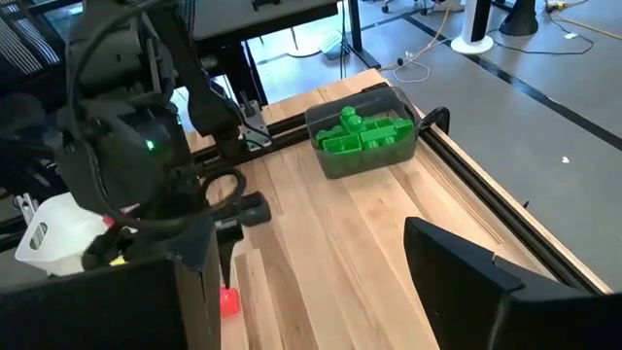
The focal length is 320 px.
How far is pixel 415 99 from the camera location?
6.890 ft

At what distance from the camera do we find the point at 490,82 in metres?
2.08

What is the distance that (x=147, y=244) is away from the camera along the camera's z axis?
0.29 m

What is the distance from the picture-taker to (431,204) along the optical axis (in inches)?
20.48

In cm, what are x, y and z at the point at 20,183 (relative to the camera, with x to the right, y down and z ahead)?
(-52.2, 1.4, 55.2)

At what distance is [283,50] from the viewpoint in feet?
9.54

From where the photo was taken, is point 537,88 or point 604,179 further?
point 537,88

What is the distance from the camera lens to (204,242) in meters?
0.08

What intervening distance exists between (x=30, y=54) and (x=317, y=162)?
247.1cm

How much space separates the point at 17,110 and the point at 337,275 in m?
2.17

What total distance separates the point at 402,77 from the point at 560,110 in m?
0.98

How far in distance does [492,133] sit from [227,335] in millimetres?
1791

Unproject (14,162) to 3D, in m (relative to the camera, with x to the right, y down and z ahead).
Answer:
(-0.510, -0.021, 0.527)

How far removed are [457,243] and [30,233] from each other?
0.71 meters

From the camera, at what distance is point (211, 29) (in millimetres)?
880

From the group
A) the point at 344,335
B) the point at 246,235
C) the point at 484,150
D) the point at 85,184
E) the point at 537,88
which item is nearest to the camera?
the point at 85,184

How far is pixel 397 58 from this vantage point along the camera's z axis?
2.49 meters

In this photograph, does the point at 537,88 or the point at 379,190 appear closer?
the point at 379,190

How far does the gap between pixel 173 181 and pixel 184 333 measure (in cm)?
26.2

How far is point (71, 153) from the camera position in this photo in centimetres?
21.0

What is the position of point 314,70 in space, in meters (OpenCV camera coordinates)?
(-0.022, -0.854, 2.578)

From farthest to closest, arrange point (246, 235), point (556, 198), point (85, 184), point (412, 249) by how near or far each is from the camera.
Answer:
point (556, 198)
point (246, 235)
point (85, 184)
point (412, 249)

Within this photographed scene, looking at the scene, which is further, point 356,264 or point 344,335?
point 356,264
